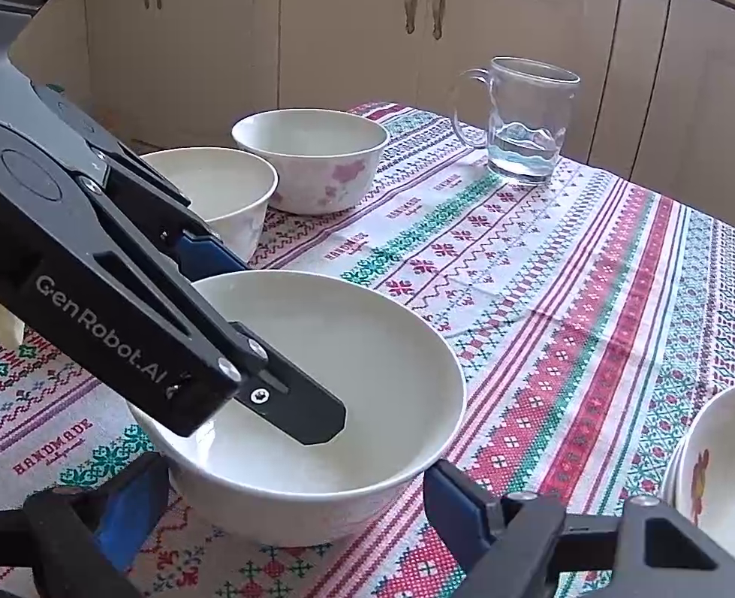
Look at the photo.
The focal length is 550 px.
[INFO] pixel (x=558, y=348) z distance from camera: 28.8 cm
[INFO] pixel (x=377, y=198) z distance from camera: 41.4 cm
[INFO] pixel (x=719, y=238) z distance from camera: 43.9 cm
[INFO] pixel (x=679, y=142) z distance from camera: 86.4 cm
